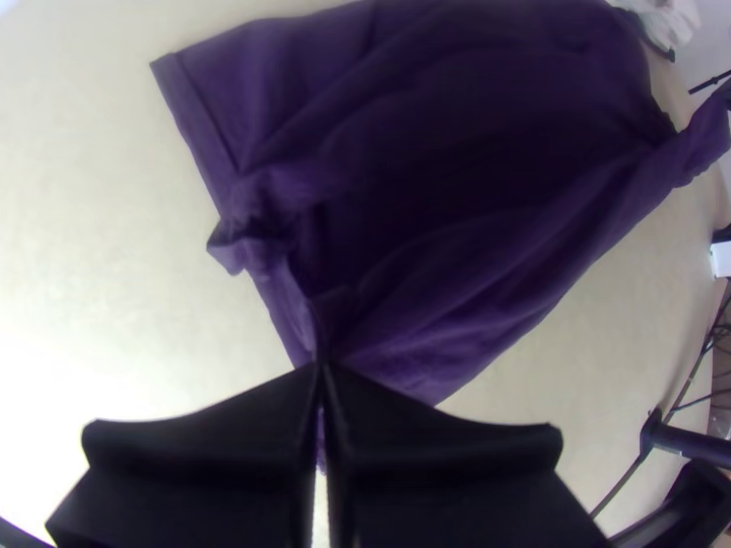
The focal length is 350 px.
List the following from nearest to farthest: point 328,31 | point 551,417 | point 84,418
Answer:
point 84,418 → point 328,31 → point 551,417

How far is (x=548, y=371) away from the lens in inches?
9.01

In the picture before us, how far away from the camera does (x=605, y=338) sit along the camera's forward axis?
0.818 ft

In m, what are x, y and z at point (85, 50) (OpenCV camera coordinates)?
(-0.206, -0.178, 0.161)

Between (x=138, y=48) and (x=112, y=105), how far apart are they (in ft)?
0.17

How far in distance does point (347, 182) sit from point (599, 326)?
0.776ft

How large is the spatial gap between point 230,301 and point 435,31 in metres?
0.23

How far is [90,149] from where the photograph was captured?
0.16 meters

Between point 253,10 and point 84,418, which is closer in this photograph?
point 84,418

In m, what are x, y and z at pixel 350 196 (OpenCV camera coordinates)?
(-0.008, -0.045, 0.198)

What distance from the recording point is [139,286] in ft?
0.55

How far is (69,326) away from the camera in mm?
152

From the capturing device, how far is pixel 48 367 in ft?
0.47

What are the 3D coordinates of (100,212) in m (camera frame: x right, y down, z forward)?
(-0.156, -0.038, 0.162)

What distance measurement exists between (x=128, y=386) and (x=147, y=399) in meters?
0.01

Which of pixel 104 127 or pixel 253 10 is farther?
pixel 253 10

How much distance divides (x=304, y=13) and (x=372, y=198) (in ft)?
0.52

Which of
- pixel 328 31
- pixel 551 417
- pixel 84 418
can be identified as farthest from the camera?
pixel 551 417

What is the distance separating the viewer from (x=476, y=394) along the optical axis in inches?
8.33

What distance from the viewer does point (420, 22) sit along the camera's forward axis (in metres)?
0.21

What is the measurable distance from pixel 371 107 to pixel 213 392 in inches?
7.60

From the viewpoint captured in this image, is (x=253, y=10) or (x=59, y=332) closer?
(x=59, y=332)

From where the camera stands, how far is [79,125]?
0.16 m
